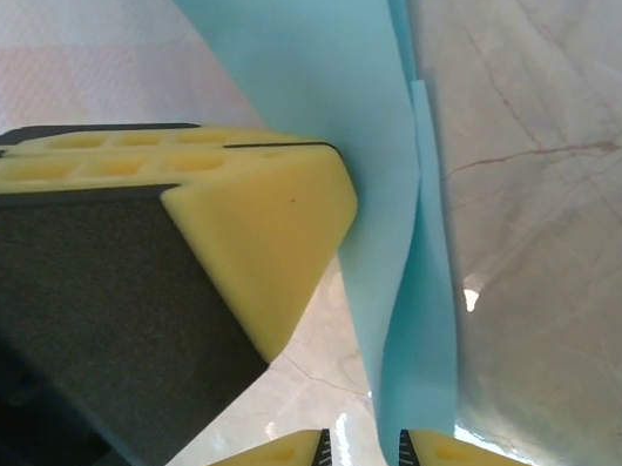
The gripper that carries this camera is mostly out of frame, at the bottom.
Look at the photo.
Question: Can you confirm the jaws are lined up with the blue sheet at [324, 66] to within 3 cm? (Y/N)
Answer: N

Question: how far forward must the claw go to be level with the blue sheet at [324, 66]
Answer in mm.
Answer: Approximately 34 mm.

